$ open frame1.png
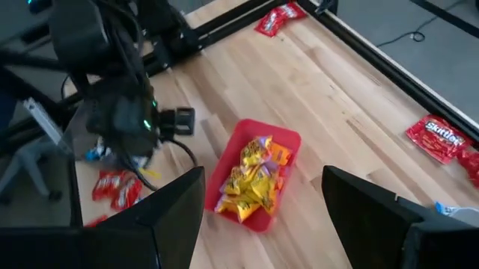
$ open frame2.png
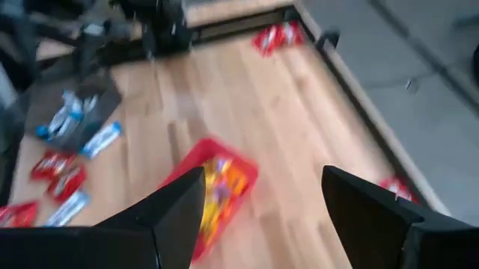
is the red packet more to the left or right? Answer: left
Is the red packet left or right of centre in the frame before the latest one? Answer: right
